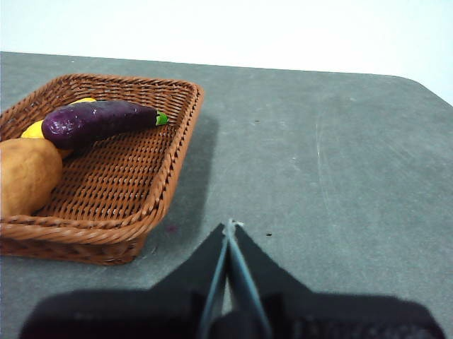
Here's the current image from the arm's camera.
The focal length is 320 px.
width of the eggplant:
3.5 cm
farther one between the eggplant and the tan potato:
The eggplant
